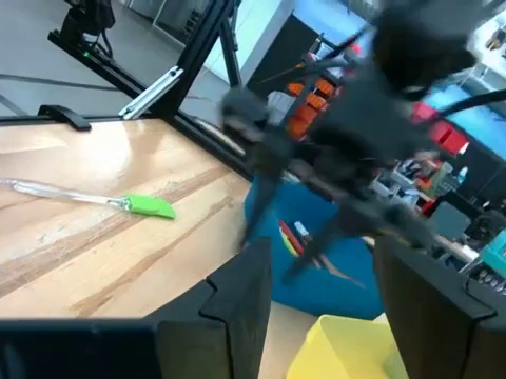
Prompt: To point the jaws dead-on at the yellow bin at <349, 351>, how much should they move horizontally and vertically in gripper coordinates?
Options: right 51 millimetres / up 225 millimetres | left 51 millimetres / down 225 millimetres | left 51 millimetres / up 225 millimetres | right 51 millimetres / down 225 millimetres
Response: right 51 millimetres / down 225 millimetres

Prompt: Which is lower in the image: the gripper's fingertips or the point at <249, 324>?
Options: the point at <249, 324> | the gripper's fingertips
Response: the point at <249, 324>

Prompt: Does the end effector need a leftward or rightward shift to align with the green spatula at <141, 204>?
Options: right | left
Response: left

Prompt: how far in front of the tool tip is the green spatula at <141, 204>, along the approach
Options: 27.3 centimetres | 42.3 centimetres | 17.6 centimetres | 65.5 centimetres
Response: 27.3 centimetres

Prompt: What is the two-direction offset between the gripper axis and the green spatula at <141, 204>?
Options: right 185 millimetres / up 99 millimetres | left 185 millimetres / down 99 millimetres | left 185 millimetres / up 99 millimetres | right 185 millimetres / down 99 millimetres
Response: left 185 millimetres / down 99 millimetres

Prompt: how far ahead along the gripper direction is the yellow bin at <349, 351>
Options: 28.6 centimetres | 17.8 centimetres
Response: 17.8 centimetres

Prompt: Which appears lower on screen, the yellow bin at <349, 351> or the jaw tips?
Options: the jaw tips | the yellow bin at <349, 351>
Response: the yellow bin at <349, 351>

